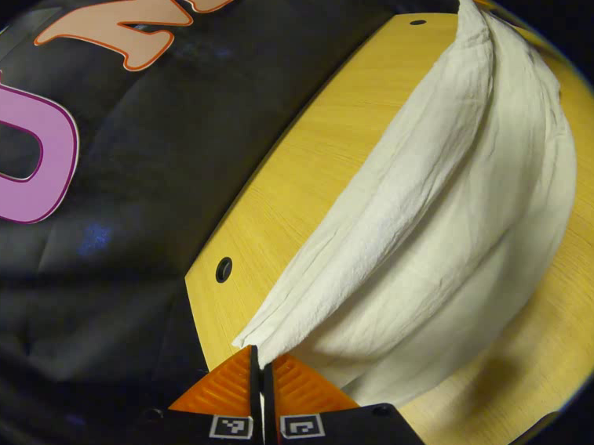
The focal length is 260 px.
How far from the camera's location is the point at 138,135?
0.327 m

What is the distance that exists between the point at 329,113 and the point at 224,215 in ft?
1.024

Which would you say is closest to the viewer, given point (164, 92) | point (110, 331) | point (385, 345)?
point (385, 345)

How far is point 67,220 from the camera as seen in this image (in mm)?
310

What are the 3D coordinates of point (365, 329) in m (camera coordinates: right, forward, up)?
(0.039, 0.121, -0.064)

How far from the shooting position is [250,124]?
42.6 centimetres

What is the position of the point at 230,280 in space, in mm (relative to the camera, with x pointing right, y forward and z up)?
(-113, 409, -112)

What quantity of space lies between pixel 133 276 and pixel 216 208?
24.7 cm

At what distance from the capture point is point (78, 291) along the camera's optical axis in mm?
354

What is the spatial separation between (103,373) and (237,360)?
65.6 centimetres

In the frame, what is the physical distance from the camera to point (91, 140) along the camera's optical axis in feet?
0.921

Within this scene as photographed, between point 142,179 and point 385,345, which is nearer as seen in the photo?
point 385,345

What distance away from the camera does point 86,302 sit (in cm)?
36.9

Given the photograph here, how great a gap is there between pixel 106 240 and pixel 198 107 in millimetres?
327

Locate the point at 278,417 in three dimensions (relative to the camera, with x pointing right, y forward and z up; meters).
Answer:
(-0.003, 0.058, -0.072)

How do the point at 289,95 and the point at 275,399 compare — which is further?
the point at 289,95

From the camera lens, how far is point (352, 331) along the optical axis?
12.2cm

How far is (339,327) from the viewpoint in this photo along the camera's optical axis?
12.4cm

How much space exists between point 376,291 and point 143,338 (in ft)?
1.978

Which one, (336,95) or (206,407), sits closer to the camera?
(206,407)

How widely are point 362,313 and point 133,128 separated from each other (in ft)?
1.379

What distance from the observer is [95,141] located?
0.286 metres

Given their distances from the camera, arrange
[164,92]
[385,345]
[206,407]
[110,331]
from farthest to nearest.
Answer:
[110,331] → [164,92] → [385,345] → [206,407]
